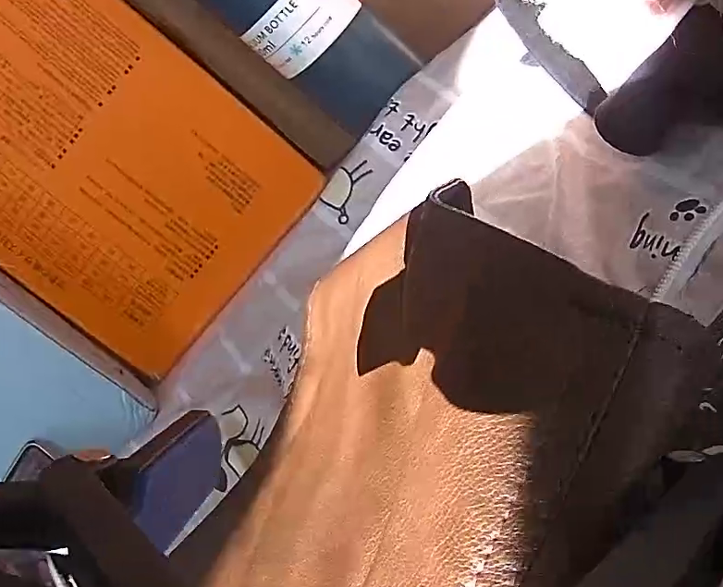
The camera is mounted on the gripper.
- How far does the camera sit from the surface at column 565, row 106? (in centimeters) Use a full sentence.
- The surface at column 565, row 106 sits 27.2 cm from the camera.
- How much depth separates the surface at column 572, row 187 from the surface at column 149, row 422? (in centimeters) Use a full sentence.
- Compared with the surface at column 572, row 187, the surface at column 149, row 422 is farther from the lens by 21.2 cm.
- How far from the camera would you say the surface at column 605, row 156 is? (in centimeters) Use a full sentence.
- The picture puts the surface at column 605, row 156 at a depth of 23.3 cm.
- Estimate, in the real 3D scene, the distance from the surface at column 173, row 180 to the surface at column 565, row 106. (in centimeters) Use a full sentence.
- The estimated distance from the surface at column 565, row 106 to the surface at column 173, row 180 is 27.5 cm.
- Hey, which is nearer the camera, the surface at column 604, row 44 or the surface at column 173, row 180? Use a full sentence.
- Weighing the surface at column 604, row 44 against the surface at column 173, row 180 for camera distance, the nearer is the surface at column 604, row 44.
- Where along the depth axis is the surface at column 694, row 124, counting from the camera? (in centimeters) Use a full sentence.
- Seen from the camera, the surface at column 694, row 124 lies at a depth of 20.2 cm.
